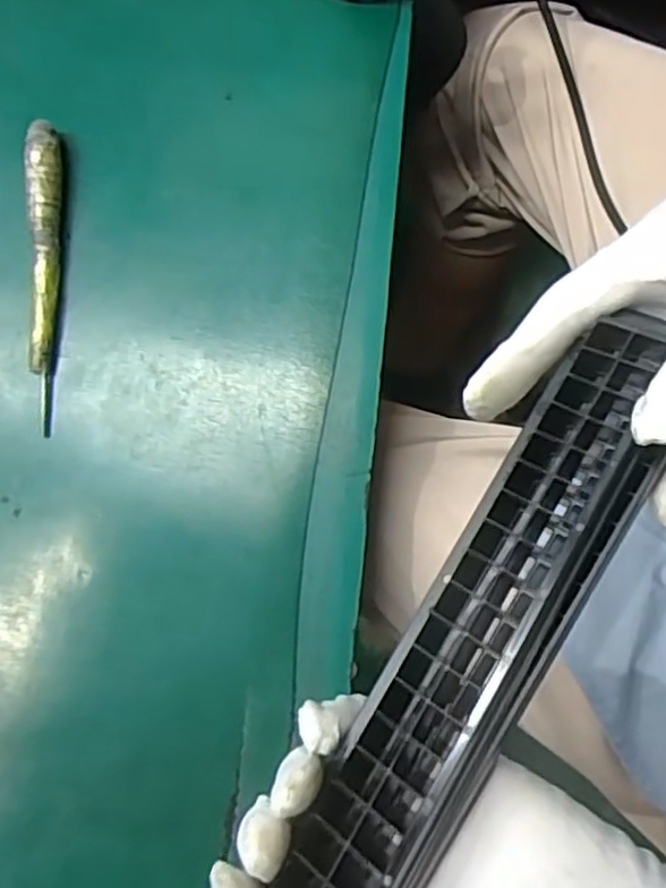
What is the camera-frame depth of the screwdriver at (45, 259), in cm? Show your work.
Opposite edges: (43, 119), (43, 437)
True size across the line of sight ≈ 15.7 cm
Size in the image = 437 - 119 = 318 px
Focal length ≈ 740 px
Depth = focal length × true size / size in the image = 740 × 15.7 / 318 = 36.5 cm
